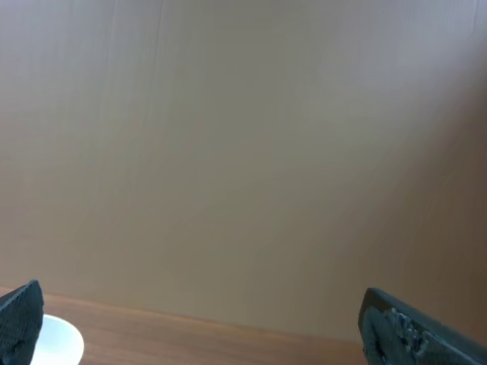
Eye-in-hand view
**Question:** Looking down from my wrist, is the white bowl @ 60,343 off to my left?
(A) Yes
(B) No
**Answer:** (A) Yes

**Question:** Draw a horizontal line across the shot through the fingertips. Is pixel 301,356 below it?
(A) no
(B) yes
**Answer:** (B) yes

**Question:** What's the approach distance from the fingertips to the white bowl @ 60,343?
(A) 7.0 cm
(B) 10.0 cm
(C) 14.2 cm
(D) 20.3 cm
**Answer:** (D) 20.3 cm

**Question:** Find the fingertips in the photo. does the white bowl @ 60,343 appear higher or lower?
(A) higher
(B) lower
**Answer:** (B) lower

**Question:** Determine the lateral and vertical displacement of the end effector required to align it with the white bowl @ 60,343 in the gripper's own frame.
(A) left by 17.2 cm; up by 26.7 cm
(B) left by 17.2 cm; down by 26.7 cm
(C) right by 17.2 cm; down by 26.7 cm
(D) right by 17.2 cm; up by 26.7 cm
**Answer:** (B) left by 17.2 cm; down by 26.7 cm

